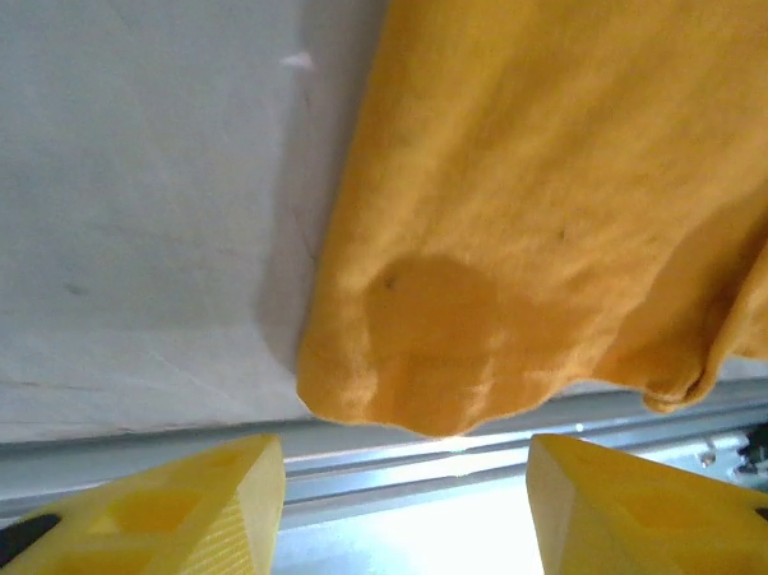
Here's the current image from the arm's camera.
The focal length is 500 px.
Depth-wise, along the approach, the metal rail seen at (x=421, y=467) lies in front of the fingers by 0.073 meters.
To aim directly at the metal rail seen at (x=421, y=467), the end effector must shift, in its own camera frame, down.
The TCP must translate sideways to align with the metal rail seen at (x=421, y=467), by 0.007 meters right.
